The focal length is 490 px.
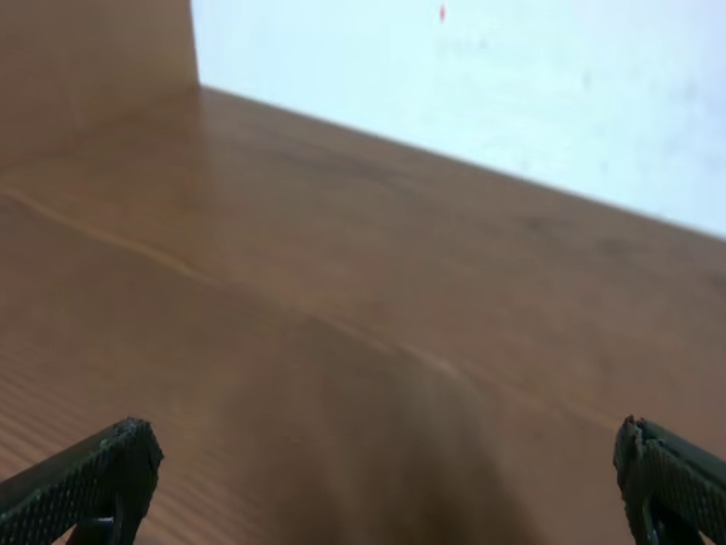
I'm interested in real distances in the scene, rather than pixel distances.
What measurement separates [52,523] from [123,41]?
674mm

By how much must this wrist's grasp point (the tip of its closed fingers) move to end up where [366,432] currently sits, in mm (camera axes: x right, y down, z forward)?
(0, 73, 234)

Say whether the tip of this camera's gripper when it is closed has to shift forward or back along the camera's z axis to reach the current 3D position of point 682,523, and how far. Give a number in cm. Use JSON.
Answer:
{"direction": "back", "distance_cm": 1.8}

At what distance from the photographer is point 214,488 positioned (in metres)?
0.29

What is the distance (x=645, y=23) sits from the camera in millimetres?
477

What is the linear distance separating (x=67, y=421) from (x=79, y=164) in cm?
34.0

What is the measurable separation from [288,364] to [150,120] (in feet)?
1.45

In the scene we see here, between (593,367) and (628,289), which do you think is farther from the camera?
(628,289)

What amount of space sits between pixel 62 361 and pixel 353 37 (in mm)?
476

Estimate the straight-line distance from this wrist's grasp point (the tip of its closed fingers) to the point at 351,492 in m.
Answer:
0.23

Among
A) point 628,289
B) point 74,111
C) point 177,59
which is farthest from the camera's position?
point 177,59

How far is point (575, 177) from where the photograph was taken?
592mm

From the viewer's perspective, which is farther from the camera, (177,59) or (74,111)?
(177,59)

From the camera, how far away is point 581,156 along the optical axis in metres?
0.57

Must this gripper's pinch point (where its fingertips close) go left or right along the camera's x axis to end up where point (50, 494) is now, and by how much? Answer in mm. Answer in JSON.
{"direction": "left", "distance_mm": 46}

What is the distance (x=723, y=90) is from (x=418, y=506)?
0.50 m

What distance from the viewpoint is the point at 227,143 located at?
2.028 feet

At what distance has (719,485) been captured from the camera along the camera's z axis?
6.6cm

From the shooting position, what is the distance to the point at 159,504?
0.926ft

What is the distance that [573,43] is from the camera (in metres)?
0.51

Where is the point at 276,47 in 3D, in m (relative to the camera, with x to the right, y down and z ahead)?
(-0.115, -0.297, 0.653)

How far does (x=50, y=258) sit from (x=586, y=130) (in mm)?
562

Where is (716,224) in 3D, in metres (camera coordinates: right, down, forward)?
(0.415, -0.056, 0.557)

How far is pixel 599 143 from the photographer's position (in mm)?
558

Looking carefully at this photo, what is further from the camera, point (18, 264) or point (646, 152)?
point (646, 152)

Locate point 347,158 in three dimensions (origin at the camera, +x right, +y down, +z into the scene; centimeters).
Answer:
(-1.9, -14.3, 61.6)

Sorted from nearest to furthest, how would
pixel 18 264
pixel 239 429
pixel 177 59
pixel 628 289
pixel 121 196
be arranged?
pixel 239 429, pixel 18 264, pixel 628 289, pixel 121 196, pixel 177 59
